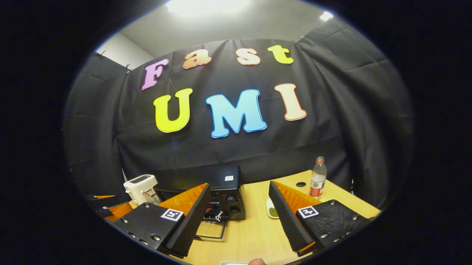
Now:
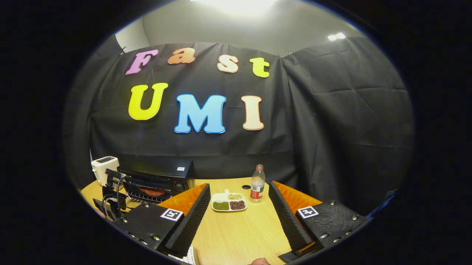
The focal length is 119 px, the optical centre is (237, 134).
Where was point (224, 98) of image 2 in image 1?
[257, 92]
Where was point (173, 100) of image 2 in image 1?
[202, 105]
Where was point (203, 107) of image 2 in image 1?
[237, 105]
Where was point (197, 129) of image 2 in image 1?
[236, 130]
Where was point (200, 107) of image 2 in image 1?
[234, 106]
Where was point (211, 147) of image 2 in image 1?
[257, 147]
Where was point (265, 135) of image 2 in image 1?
[310, 123]
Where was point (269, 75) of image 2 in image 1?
[293, 60]
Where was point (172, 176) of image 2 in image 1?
[220, 189]
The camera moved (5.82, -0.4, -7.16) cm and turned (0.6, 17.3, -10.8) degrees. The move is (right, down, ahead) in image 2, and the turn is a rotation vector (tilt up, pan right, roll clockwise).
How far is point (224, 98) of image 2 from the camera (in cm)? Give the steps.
In image 1: (257, 92)
Lens distortion: too large to triangulate
Depth by eye ~ 77.2 cm
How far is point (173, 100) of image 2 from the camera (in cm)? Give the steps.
In image 1: (202, 105)
Lens distortion: too large to triangulate
Depth by eye ~ 68.4 cm
